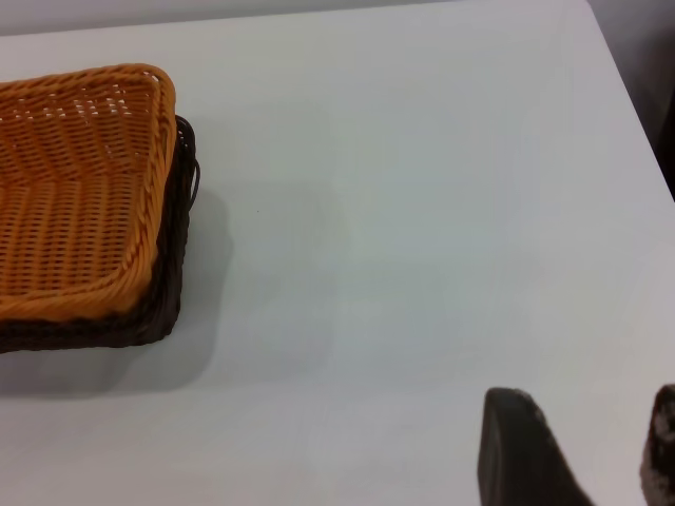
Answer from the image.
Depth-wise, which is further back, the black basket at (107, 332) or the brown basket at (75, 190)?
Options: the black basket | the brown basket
the brown basket
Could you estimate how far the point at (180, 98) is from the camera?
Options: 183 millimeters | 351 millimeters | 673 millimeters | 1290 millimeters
673 millimeters
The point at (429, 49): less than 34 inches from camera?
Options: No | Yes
Yes
